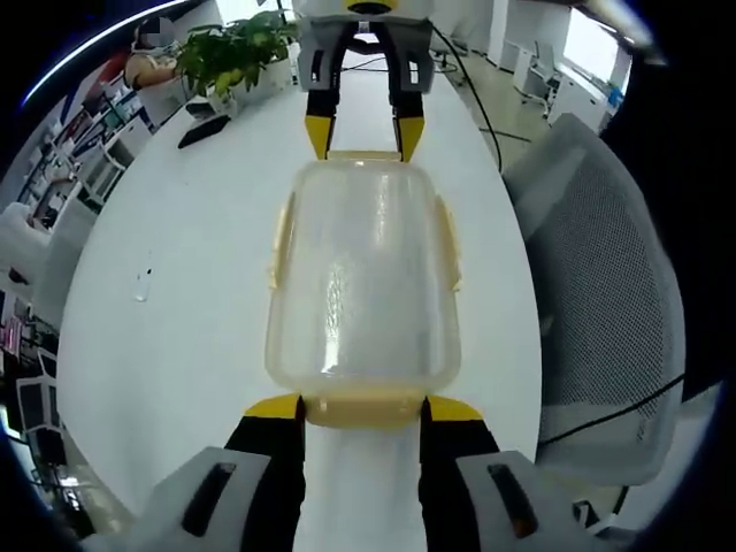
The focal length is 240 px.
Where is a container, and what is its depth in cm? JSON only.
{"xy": [363, 336], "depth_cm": 13.7}
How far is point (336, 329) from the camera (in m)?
0.138
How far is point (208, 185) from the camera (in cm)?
36.3
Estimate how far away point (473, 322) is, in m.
0.240
